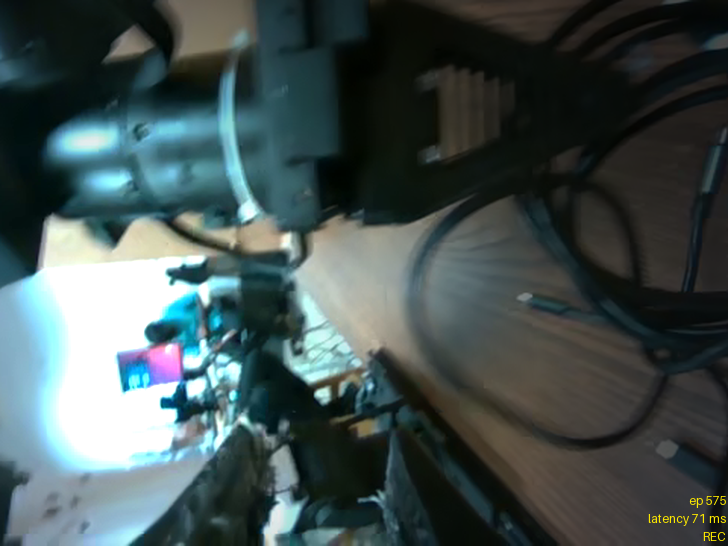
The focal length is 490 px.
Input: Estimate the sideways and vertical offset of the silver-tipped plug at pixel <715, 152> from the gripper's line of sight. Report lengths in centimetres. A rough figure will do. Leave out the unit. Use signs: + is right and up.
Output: 18, 3
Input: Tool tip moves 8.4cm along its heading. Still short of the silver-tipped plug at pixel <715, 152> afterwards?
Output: yes
